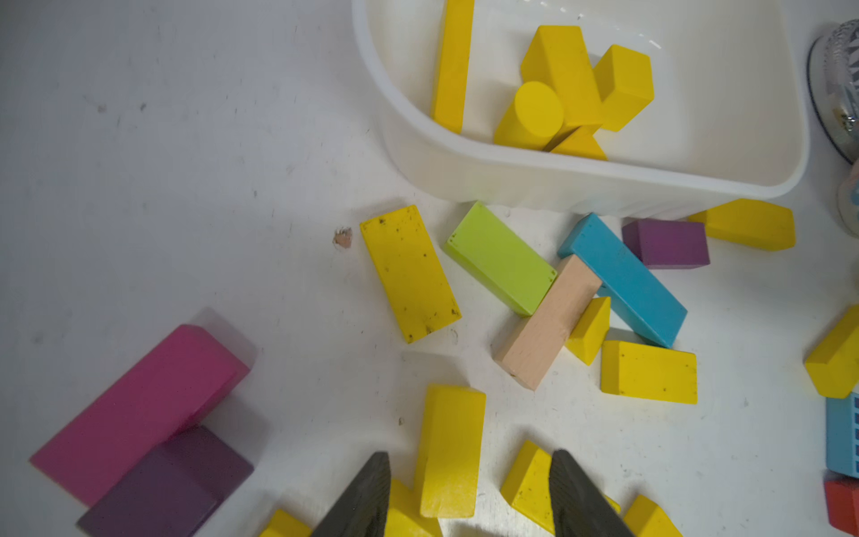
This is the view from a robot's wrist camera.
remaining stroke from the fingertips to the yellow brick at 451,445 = 4cm
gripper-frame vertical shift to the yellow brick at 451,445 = down 5cm
